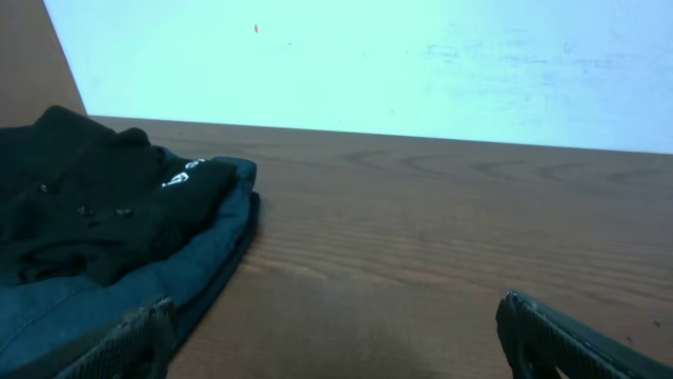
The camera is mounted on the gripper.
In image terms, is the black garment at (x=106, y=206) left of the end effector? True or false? True.
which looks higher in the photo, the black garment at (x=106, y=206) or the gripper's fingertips The black garment at (x=106, y=206) is higher in the photo.
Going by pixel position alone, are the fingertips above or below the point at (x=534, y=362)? In the photo, the fingertips are above the point at (x=534, y=362).
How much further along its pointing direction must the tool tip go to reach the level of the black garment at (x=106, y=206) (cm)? About 15.9 centimeters, forward only.
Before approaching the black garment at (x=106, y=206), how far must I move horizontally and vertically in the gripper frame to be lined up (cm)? You'd move 18.0 centimeters to the left and 5.5 centimeters down.
